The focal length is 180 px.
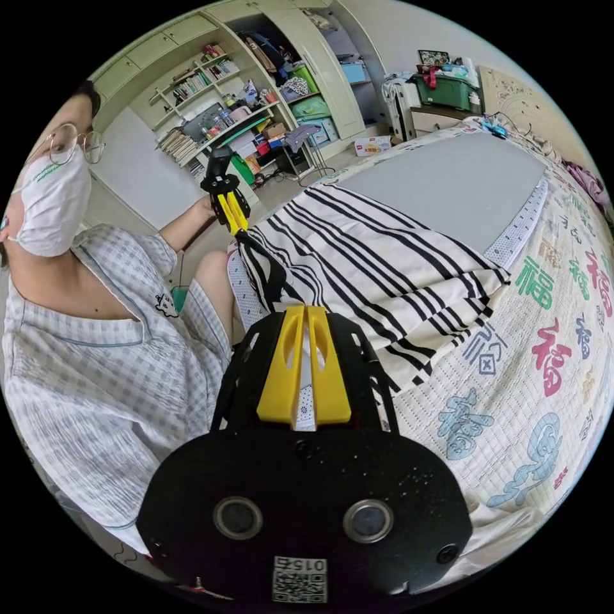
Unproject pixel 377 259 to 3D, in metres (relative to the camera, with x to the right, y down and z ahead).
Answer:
(0.164, -0.115, 0.381)

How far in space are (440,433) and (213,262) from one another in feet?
2.779

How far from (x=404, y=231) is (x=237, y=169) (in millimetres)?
2681

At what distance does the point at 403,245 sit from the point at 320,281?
0.703ft

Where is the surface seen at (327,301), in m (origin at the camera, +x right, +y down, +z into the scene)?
(0.047, -0.019, 0.387)

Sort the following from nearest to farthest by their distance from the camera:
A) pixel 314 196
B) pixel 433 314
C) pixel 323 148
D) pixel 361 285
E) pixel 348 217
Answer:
pixel 433 314 → pixel 361 285 → pixel 348 217 → pixel 314 196 → pixel 323 148

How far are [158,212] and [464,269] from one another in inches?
151.81

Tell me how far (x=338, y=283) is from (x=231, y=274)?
414mm

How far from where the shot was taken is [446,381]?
240 millimetres

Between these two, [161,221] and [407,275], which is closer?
[407,275]

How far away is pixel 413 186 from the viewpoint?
0.437 metres

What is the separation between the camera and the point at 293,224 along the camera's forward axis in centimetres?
57.0

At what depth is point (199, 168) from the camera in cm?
173.5

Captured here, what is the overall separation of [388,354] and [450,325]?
131 mm

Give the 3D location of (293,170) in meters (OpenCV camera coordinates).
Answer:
(-0.171, -1.968, 2.091)

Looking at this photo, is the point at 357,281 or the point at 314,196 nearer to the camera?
the point at 357,281

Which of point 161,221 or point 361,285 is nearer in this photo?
point 361,285

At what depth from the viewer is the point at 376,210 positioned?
45.0 cm

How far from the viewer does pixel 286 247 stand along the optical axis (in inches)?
20.63

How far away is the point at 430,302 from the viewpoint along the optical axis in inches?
11.52

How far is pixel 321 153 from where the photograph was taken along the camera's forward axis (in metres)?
2.057

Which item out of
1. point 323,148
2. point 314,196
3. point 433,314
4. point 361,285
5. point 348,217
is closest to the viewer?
point 433,314

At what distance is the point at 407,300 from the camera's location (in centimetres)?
31.1
